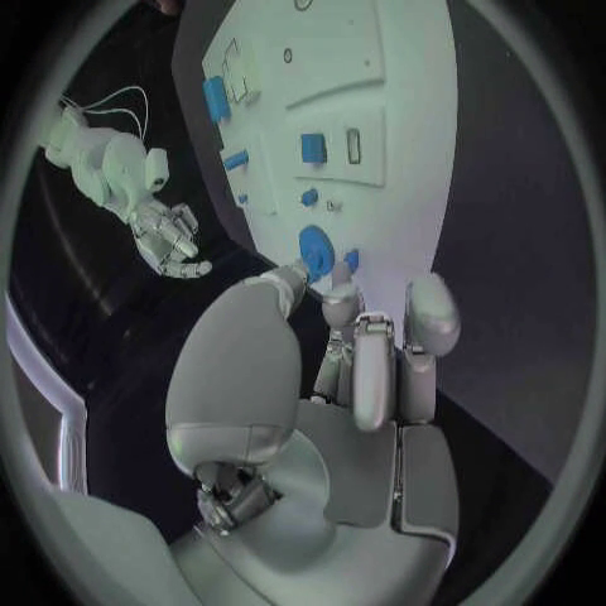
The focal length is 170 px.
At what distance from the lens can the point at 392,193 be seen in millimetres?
121

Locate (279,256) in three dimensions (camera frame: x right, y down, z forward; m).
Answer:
(-0.051, -0.077, 0.342)

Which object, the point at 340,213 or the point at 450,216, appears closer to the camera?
the point at 450,216

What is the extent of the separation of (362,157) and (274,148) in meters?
0.125

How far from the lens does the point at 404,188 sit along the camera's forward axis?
11.0 centimetres

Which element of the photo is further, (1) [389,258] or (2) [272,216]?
(2) [272,216]

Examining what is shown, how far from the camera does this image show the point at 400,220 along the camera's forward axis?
5.04 inches

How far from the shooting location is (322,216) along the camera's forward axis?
0.198 m

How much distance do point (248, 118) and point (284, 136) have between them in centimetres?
8.6

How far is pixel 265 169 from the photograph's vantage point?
0.217 meters

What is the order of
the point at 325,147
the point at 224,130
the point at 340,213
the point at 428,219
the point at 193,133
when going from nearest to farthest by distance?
the point at 428,219 < the point at 325,147 < the point at 340,213 < the point at 224,130 < the point at 193,133

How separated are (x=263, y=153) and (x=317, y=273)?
0.160 metres

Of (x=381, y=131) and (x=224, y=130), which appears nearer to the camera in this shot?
(x=381, y=131)

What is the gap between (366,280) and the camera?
200 millimetres

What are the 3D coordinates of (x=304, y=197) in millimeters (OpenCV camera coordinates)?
(0, -98, 182)

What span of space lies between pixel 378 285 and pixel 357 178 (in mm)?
100

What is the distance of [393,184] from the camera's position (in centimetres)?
11.5

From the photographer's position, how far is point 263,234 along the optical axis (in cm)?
34.1

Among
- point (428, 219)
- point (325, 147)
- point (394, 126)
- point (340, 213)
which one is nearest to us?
point (394, 126)

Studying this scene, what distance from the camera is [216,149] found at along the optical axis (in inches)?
12.14

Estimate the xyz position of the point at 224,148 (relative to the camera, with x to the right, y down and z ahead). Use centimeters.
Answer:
(-16.4, -25.4, 27.1)

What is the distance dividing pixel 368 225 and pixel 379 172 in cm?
4.8
